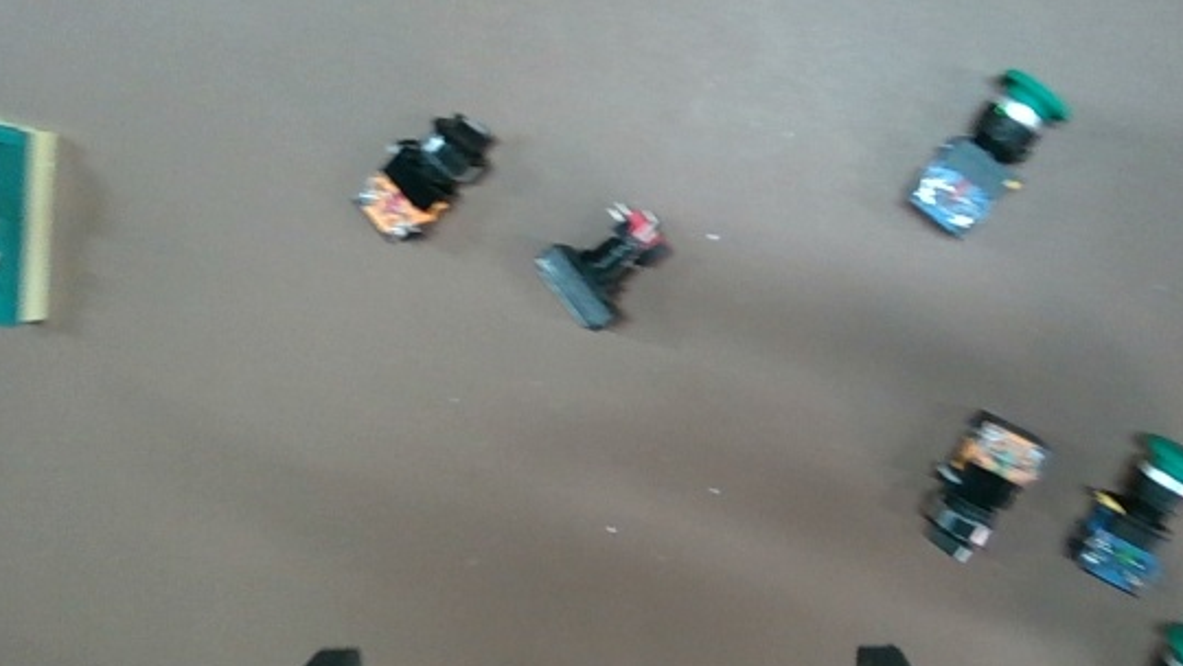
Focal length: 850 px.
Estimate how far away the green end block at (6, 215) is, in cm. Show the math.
True size ≈ 12.1 cm
Edge pixels: (6, 123), (6, 325)
Size in the image = 325 − 123 = 202 px
Depth = focal length × true size ÷ size in the image = 850 × 12.1 ÷ 202 = 50.9 cm
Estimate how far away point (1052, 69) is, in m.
0.42
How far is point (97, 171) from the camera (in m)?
0.51
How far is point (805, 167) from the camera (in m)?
0.45
